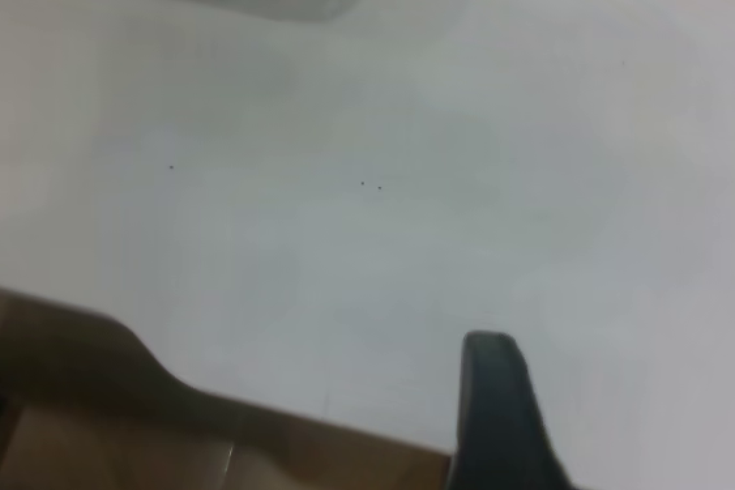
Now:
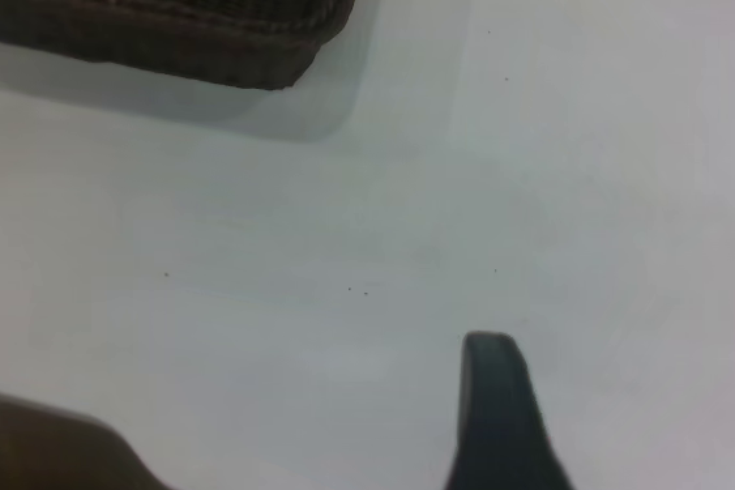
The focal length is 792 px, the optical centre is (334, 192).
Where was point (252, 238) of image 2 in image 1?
[260, 127]
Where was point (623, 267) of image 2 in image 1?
[649, 156]
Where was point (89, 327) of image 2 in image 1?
[94, 219]
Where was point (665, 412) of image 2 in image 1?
[682, 306]
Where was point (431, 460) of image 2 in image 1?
[442, 353]
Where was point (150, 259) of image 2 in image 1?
[154, 149]
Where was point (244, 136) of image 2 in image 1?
[249, 15]
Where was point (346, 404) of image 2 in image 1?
[357, 298]
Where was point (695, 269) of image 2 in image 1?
[724, 159]
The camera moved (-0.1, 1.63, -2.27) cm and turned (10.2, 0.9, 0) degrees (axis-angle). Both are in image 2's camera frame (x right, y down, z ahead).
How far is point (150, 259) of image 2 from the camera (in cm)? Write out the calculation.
Same point in image 1: (154, 149)
Lens distortion: small
Without the rotation = (154, 149) rotated by (-10.2, -0.9, 0) degrees = (140, 291)
Shift in y = 291 - 259 = 32 px
Pixels from centre = 291 - 192 = 99 px
Depth = (focal length * move down - pixels from centre * move ahead) / shift = (792 * 1.63 - 99 * (-2.27)) / 32 = (1290.96 - (-224.73)) / 32 = 1515.69 / 32 = 47.4 cm
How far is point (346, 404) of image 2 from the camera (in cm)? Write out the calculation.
Same point in image 1: (357, 298)
Lens distortion: small
Without the rotation = (357, 298) rotated by (-10.2, -0.9, 0) degrees = (345, 447)
Shift in y = 447 - 404 = 43 px
Pixels from centre = 447 - 192 = 255 px
Depth = (focal length * move down - pixels from centre * move ahead) / shift = (792 * 1.63 - 255 * (-2.27)) / 43 = (1290.96 - (-578.85)) / 43 = 1869.81 / 43 = 43.5 cm
